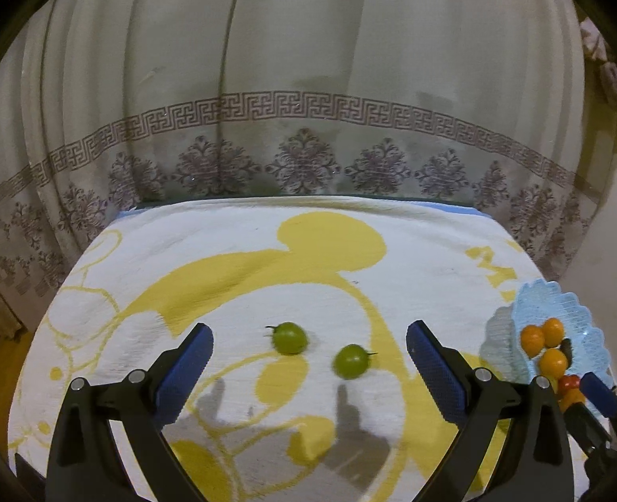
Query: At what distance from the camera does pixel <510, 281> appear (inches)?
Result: Roughly 11 inches
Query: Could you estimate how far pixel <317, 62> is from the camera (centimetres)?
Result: Roughly 31 centimetres
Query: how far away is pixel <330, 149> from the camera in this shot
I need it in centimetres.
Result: Roughly 43 centimetres
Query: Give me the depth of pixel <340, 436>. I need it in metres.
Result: Roughly 0.15 metres
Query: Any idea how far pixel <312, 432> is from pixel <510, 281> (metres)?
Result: Roughly 0.34 metres
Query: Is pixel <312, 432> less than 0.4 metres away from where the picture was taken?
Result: Yep
